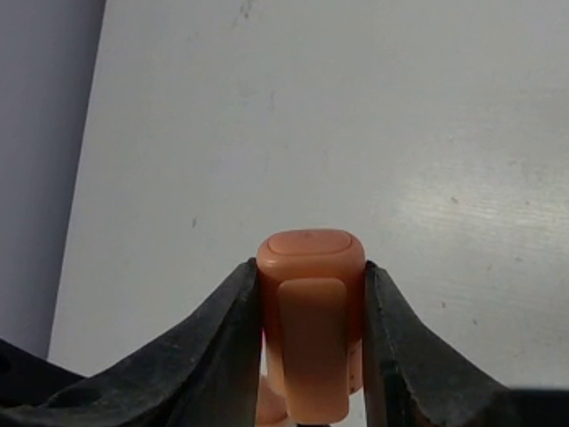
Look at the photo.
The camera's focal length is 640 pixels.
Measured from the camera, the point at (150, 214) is 68.1 centimetres away.
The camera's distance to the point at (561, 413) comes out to 3.3 centimetres.
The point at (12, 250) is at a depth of 78.4 centimetres.
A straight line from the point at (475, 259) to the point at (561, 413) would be 42.4 centimetres long.
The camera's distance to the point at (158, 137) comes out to 68.7 centimetres.
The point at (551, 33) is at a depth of 42.0 centimetres.
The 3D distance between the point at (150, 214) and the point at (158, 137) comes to 8.1 centimetres.
